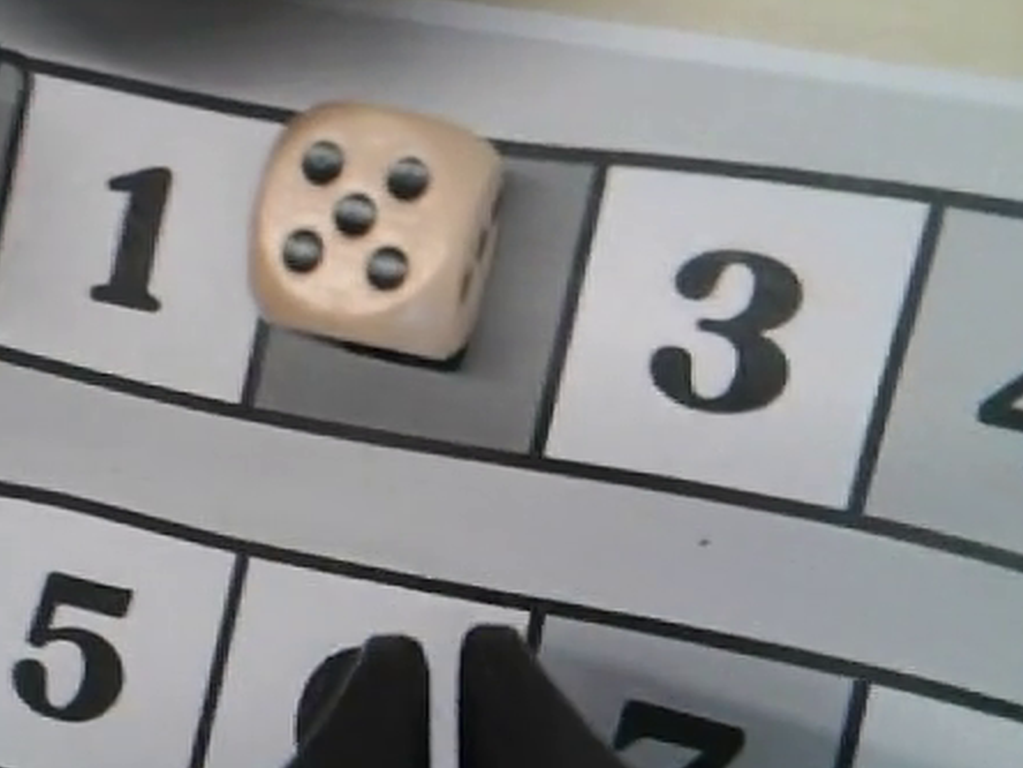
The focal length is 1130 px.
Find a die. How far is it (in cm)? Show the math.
Location: (381, 197)
Edges: (349, 341), (401, 112)
Apparent size = √((401 − 349)² + (341 − 112)²) = 235 px
Physical size ≈ 2.9 cm
Distance = focal length × physical size ÷ apparent size = 1130 × 2.9 ÷ 235 = 13.9 cm
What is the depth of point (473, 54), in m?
0.169
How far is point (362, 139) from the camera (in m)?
0.143
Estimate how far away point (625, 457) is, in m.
0.165
